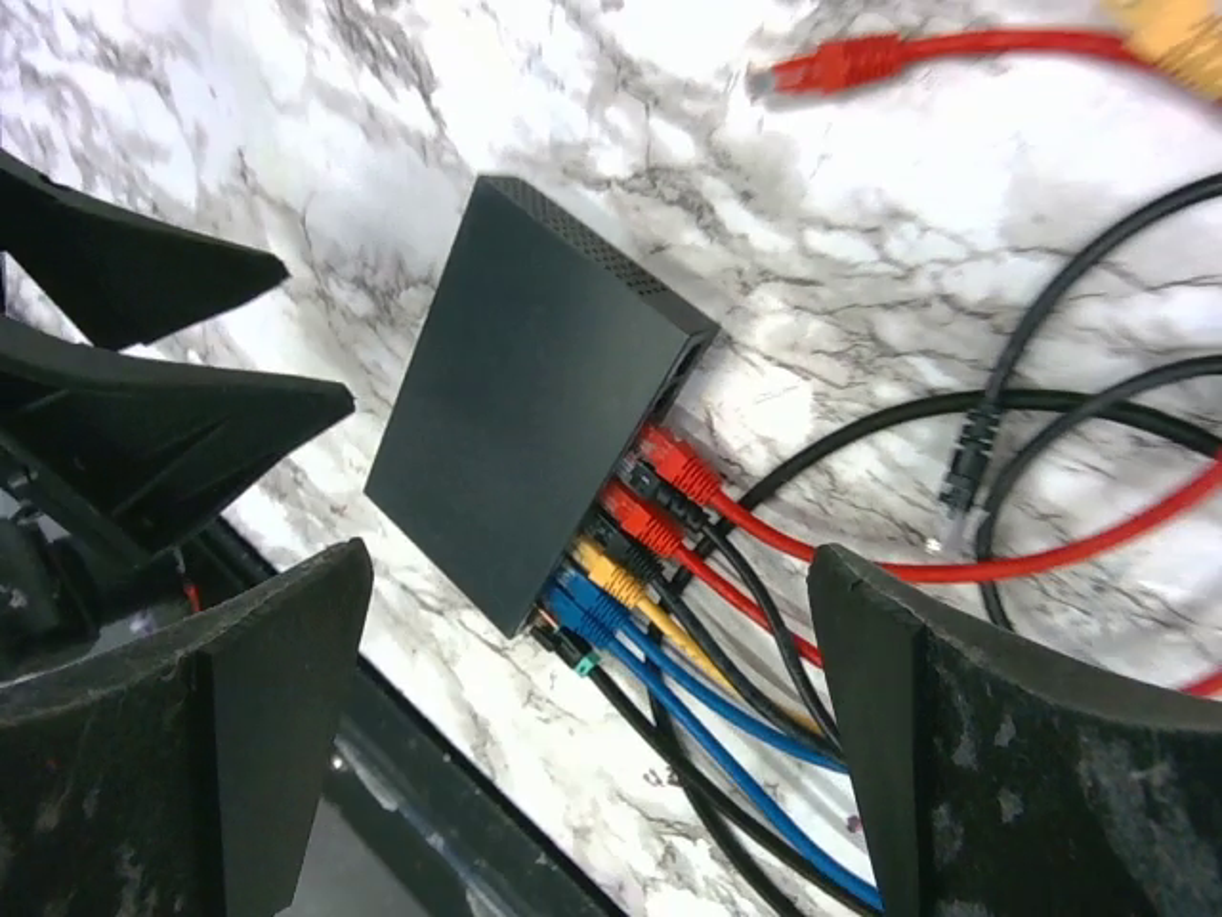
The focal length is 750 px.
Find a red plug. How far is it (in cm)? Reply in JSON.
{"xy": [659, 533], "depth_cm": 27.5}
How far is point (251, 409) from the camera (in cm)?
23.0
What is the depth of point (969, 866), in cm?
8.2
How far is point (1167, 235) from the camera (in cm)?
18.8
